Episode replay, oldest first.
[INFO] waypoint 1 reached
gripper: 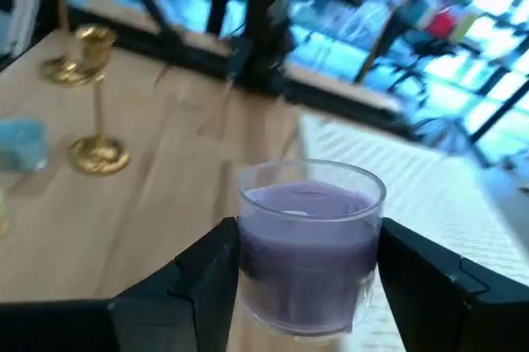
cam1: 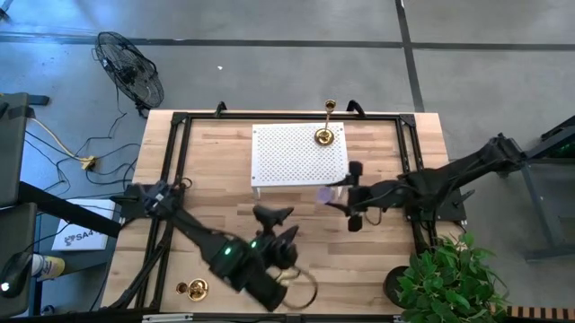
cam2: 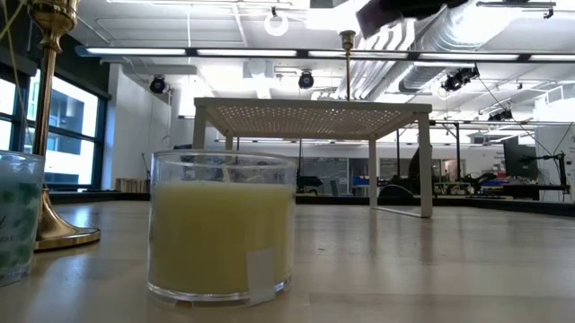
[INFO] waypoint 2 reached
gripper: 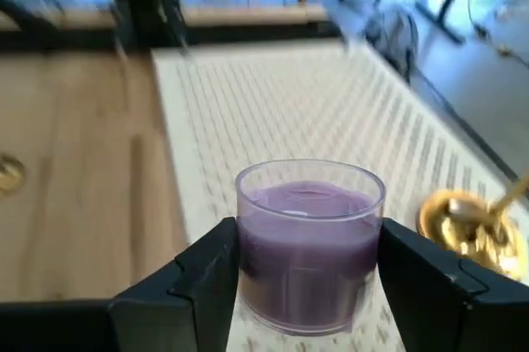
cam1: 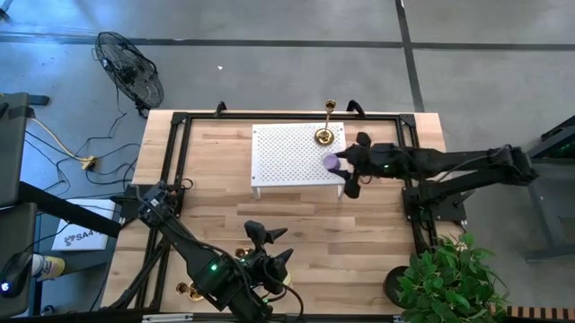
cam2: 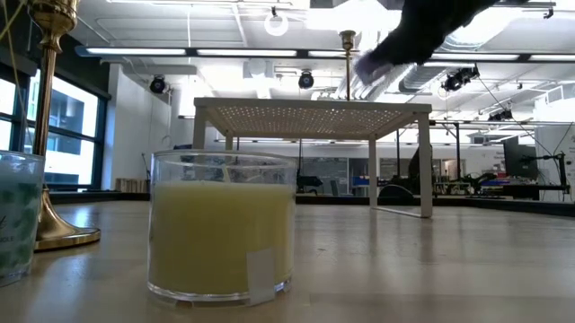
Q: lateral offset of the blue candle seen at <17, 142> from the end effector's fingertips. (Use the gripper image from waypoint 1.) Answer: left by 29.2 cm
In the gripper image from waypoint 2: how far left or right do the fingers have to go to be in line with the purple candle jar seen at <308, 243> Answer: left by 0.3 cm
